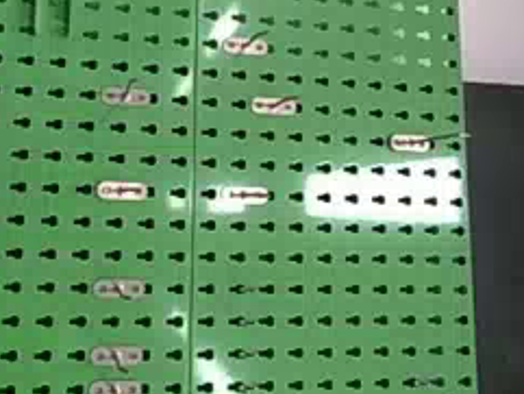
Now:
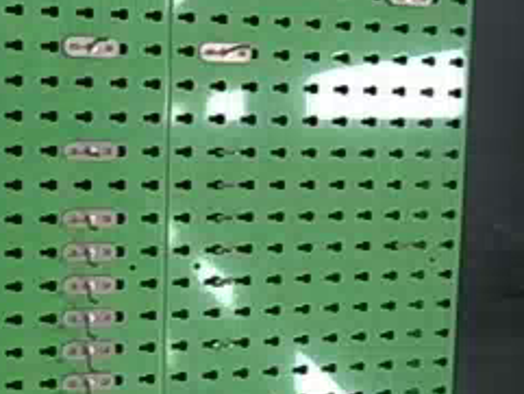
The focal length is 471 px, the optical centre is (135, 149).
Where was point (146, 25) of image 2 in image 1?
[172, 168]
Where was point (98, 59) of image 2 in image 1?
[128, 201]
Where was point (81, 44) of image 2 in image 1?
[113, 188]
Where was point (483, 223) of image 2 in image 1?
[497, 355]
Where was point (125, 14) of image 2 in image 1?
[152, 159]
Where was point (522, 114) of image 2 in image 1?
[522, 247]
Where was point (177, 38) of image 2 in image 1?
[200, 181]
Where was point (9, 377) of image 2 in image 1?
out of view
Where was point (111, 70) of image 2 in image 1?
[140, 211]
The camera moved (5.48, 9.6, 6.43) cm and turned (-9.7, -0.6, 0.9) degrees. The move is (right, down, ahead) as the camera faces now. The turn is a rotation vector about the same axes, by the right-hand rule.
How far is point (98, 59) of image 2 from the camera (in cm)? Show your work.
Match in image 1: (128, 201)
Lens distortion: small
Corrected for the turn = (128, 201) rotated by (9.7, 0.6, -0.9) degrees = (133, 121)
Disparity in y = 121 - 59 = 62 px
Pixels from centre = 121 - 149 = -28 px
Depth = (focal length * move down - pixels from centre * move ahead) / disparity = (471 * 9.6 - (-28) * 6.43) / 62 = (4521.6 - (-180.04)) / 62 = 4701.64 / 62 = 75.8 cm
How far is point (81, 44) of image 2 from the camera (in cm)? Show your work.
Match in image 1: (113, 188)
Lens distortion: small
Corrected for the turn = (113, 188) rotated by (9.7, 0.6, -0.9) degrees = (118, 108)
Disparity in y = 108 - 44 = 64 px
Pixels from centre = 108 - 149 = -41 px
Depth = (focal length * move down - pixels from centre * move ahead) / disparity = (471 * 9.6 - (-41) * 6.43) / 64 = (4521.6 - (-263.63)) / 64 = 4785.23 / 64 = 74.8 cm
